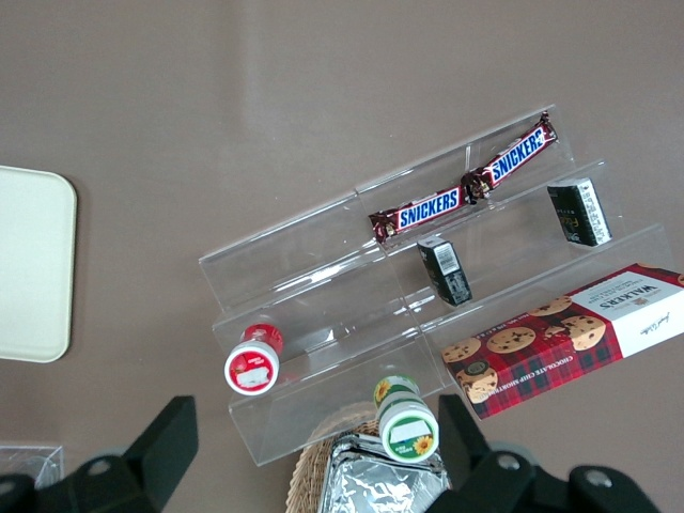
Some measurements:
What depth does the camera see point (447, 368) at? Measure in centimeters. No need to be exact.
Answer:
42
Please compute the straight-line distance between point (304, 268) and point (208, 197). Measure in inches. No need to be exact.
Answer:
6
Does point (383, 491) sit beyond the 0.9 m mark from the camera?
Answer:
No
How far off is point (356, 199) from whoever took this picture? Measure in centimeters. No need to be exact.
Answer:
57
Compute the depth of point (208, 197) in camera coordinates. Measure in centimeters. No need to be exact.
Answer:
56
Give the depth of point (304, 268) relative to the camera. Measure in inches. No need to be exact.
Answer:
23
